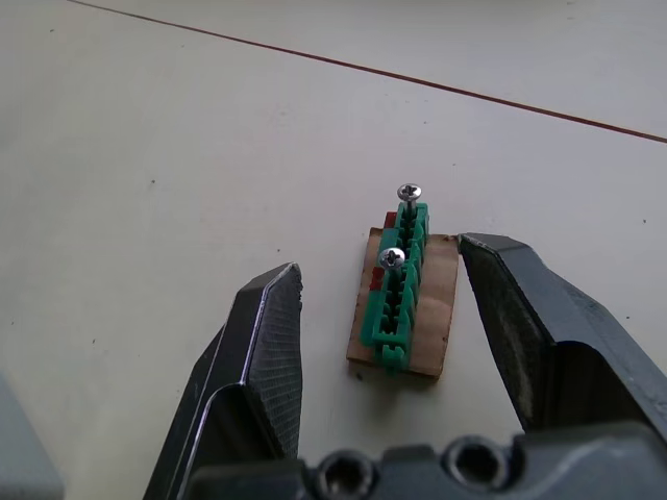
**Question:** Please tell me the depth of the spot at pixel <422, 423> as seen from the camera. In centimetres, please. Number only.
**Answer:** 9.3

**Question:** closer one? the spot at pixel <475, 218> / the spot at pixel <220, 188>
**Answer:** spot at pixel <475, 218>

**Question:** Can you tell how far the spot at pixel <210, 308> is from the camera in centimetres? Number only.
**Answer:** 11.7

